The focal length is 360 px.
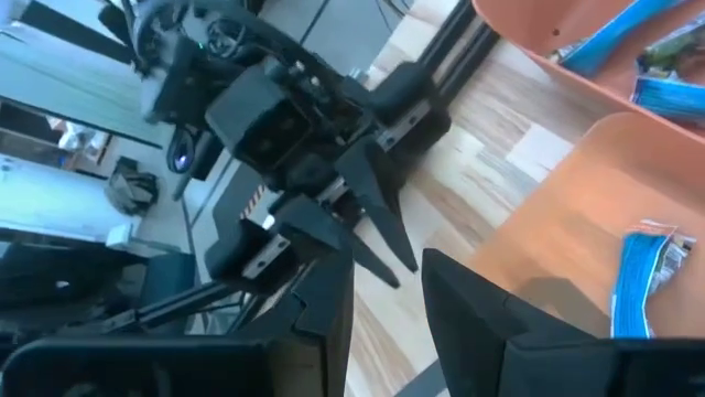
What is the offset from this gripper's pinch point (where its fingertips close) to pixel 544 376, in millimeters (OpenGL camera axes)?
(16, -6, 60)

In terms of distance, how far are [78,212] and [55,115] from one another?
91.8cm

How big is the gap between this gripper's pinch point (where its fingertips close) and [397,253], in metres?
0.09

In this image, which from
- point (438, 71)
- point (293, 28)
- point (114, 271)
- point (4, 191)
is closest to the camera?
point (438, 71)

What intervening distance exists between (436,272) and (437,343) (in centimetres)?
1.8

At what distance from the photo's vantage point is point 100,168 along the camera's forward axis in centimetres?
386.6

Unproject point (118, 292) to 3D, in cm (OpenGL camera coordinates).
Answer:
(-121.0, -48.1, -182.4)

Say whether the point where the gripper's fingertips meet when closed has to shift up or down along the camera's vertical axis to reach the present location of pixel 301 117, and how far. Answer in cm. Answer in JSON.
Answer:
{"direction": "up", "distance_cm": 6.7}

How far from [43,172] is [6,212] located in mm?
470

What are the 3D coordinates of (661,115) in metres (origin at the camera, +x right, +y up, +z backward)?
(0.232, 0.063, -0.266)

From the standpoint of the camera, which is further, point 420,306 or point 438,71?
point 438,71

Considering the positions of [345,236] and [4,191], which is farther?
[4,191]

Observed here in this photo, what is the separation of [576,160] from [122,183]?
167.65 inches

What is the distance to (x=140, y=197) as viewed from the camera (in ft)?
12.32

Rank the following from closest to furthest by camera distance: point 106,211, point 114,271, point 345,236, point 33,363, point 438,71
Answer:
point 33,363 → point 345,236 → point 438,71 → point 114,271 → point 106,211

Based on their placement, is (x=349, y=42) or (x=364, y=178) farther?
(x=349, y=42)

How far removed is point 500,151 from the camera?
36.4cm

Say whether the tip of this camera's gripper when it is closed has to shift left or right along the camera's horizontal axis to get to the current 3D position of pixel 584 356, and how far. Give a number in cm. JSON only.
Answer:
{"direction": "right", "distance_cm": 1.6}

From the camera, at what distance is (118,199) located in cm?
371.2

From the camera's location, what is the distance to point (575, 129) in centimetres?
31.9

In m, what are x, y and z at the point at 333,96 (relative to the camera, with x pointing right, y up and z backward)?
(-0.013, 0.066, -0.229)

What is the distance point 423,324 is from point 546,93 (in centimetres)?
26.3

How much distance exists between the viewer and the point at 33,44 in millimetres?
3584

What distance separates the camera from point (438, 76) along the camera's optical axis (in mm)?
428

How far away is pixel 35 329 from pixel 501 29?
207.0 cm

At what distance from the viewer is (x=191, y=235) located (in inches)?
116.01

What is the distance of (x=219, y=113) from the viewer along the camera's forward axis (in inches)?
7.83
